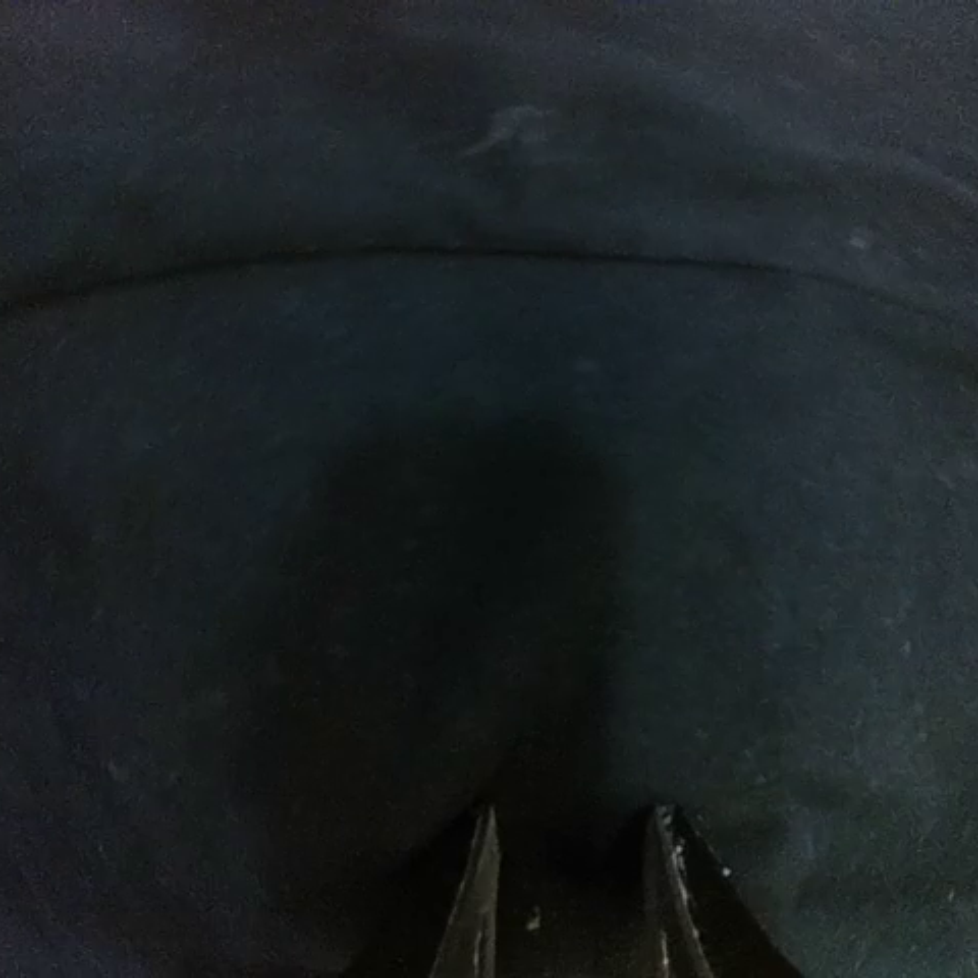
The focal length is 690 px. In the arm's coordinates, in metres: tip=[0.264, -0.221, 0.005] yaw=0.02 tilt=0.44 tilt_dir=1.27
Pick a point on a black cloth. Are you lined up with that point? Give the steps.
Black cloth: pixel (579, 412)
Where the gripper would land: (567, 830)
Error right in the picture ≈ 0.002 m
Error up in the picture ≈ 0.062 m
Picture right, in the arm's axes = (cos(yaw), sin(yaw)) = (cos(0.02), sin(0.02)) = (1.000, 0.020)
Picture up, in the arm's axes = (-sin(yaw), cos(yaw)) = (-0.020, 1.000)
Move = error right · picture right + error up · picture up = 0.002 · (1.000, 0.020) + 0.062 · (-0.020, 1.000) = (0.001, 0.062) m
Target = tip + move = (0.264, -0.221) + (0.001, 0.062) = (0.265, -0.159) m
Distance to move = √(0.001² + 0.062²) = 0.062 m
Lined up (within 0.02 m)? 0.062 ≥ 0.02, so no
